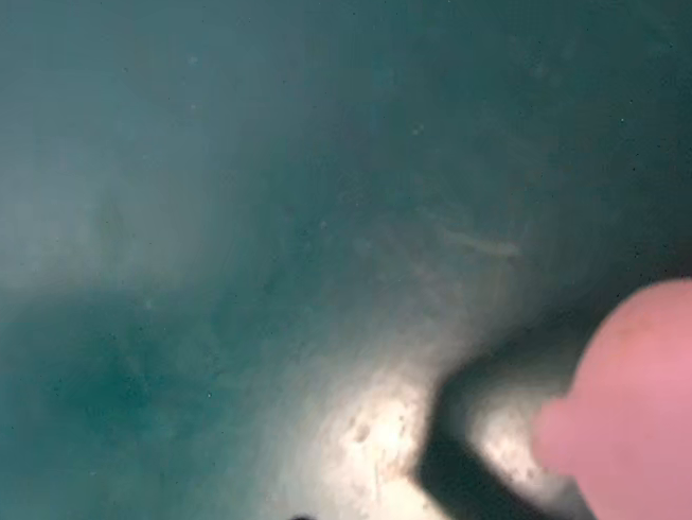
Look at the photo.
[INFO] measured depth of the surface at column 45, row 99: 0.145 m
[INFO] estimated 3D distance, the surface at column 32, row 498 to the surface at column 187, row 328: 0.056 m
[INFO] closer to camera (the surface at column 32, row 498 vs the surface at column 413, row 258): the surface at column 413, row 258
